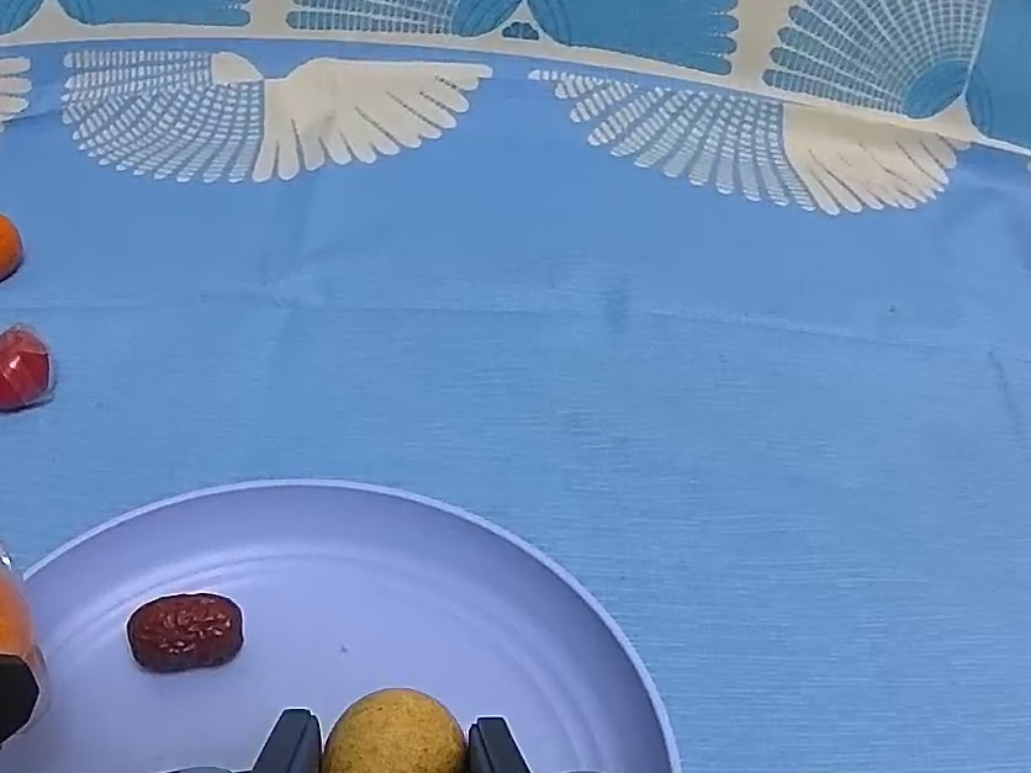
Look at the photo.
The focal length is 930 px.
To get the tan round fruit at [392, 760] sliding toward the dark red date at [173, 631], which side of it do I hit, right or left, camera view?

right

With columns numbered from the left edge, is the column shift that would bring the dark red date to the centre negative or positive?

positive

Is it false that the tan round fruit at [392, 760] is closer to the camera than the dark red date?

no

